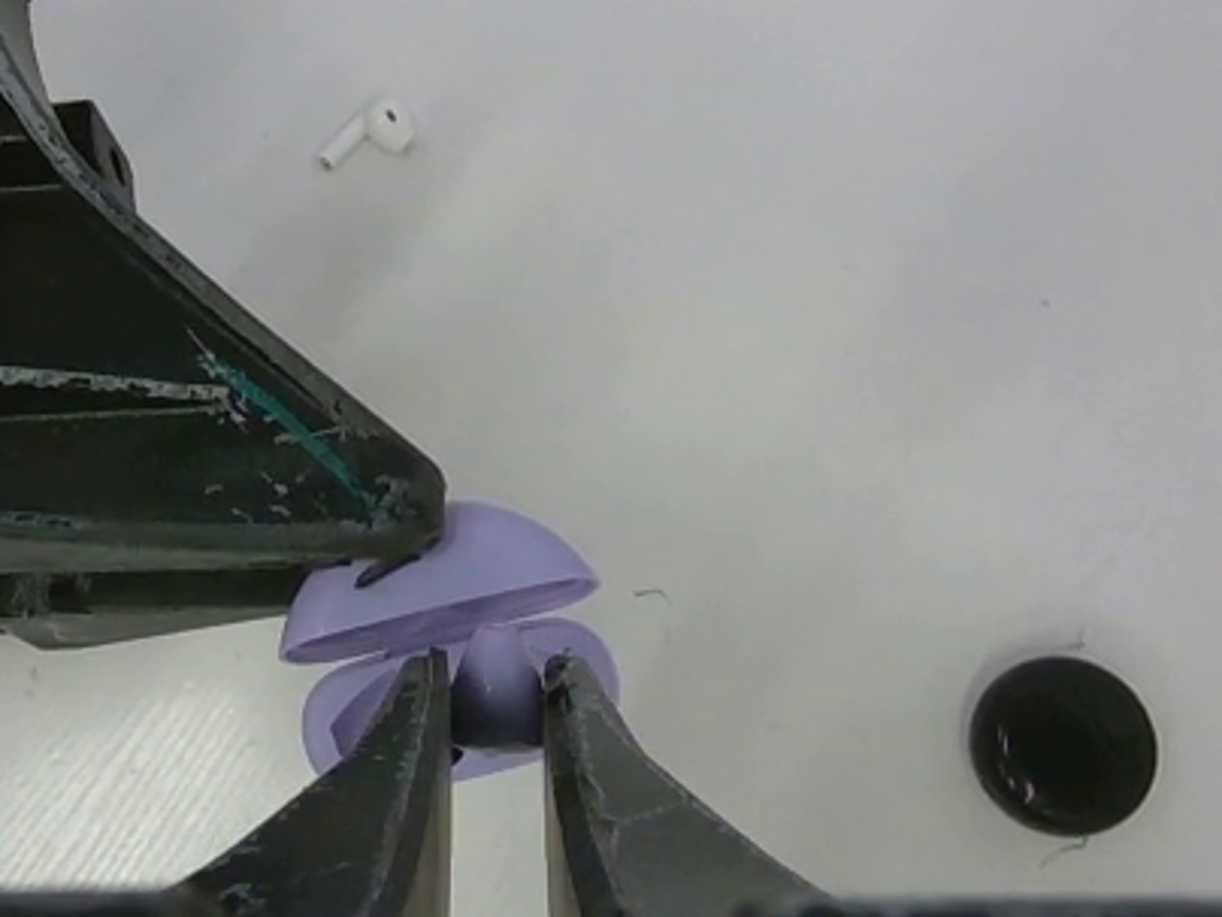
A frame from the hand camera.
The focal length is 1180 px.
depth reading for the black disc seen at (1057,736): 0.317 metres
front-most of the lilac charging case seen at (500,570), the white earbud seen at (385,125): The lilac charging case
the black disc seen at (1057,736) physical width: 0.048 metres
